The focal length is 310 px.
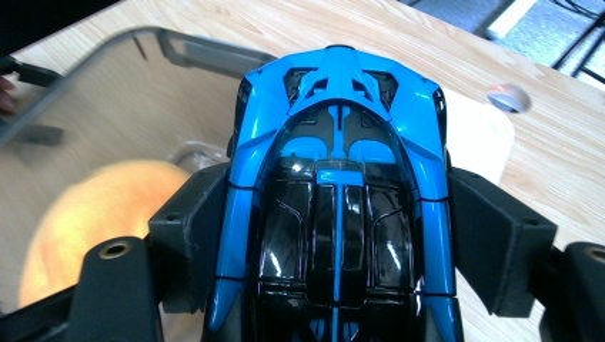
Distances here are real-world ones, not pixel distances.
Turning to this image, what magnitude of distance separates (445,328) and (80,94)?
0.924 ft

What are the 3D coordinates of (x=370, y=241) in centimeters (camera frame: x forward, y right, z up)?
(7.4, 1.6, -1.7)

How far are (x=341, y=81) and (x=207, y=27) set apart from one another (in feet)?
1.428

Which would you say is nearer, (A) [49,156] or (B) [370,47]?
(A) [49,156]

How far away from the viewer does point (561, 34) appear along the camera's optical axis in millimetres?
1345

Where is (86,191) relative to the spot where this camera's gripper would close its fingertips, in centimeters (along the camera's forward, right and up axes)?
(8.0, -14.4, -0.7)

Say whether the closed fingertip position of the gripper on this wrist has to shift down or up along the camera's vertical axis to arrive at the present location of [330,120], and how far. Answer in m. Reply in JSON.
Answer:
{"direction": "up", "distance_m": 0.021}

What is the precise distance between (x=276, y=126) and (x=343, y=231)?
0.110 feet

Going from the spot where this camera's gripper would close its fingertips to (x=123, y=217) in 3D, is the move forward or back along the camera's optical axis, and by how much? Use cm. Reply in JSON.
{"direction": "forward", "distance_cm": 6.9}

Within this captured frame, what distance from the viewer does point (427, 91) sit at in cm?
8.8

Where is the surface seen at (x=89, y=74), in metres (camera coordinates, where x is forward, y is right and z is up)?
(0.235, -0.162, 0.073)

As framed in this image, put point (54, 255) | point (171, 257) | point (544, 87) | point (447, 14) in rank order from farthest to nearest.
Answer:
1. point (447, 14)
2. point (544, 87)
3. point (54, 255)
4. point (171, 257)

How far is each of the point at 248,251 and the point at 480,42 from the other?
48.1 centimetres

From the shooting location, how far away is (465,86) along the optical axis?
384mm

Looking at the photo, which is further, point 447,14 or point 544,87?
point 447,14

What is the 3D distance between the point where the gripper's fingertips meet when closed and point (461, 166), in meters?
0.265

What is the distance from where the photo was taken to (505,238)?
6.4 centimetres

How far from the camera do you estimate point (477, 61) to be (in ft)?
1.332

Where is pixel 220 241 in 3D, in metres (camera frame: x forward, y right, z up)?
(0.076, -0.020, -0.017)

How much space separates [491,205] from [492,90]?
1.254 ft

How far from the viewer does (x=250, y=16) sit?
18.32 inches

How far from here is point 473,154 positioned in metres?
0.331

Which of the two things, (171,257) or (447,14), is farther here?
(447,14)

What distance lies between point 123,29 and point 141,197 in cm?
38.0

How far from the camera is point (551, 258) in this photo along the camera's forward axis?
6.3cm

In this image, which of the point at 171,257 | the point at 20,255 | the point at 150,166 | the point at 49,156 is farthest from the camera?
the point at 49,156

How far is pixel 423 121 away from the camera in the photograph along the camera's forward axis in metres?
0.085
